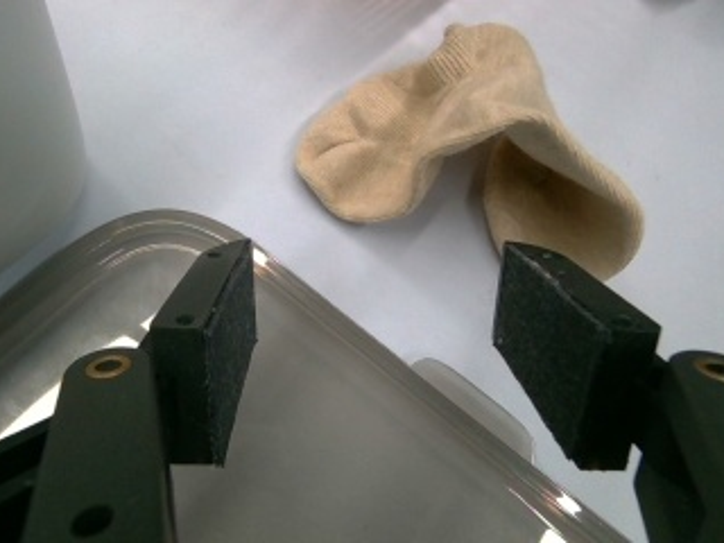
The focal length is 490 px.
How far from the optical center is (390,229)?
0.167m

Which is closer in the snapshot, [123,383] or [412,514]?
[123,383]

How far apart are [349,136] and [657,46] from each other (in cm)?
18.4

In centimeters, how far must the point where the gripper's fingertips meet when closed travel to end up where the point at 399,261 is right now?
5.2

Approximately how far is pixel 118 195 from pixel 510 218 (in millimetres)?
128

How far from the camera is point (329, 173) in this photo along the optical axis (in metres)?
0.160

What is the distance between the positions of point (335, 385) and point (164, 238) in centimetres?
6.7

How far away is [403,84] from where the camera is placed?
18.2 cm

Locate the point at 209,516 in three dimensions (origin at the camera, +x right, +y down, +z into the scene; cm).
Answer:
(-3.8, 6.0, 11.8)

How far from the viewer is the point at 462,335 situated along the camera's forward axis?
15.8 cm

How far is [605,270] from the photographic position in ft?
0.521

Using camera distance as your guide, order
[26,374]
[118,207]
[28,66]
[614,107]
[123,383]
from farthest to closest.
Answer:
[614,107], [118,207], [26,374], [28,66], [123,383]

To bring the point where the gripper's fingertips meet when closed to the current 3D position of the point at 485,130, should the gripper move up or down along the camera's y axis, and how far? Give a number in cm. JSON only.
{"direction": "up", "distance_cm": 4.3}

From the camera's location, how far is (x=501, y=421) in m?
0.149

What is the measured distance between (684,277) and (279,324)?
0.509 ft

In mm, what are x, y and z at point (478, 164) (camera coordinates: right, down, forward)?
(44, -41, 190)

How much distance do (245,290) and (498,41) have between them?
0.427ft

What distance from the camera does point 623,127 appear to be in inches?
8.66

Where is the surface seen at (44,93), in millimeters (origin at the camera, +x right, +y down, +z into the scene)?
(-69, -39, 101)

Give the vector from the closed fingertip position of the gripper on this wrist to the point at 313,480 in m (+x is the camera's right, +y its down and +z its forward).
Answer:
(-0.015, 0.049, 0.015)

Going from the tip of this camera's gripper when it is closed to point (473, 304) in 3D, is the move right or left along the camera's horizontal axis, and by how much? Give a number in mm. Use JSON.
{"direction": "right", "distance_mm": 34}

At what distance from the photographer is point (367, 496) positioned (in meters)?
0.130

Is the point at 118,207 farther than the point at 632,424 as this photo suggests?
Yes

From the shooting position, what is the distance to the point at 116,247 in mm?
138

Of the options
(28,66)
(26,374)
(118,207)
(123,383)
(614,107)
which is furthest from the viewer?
(614,107)

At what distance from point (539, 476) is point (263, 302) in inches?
3.72
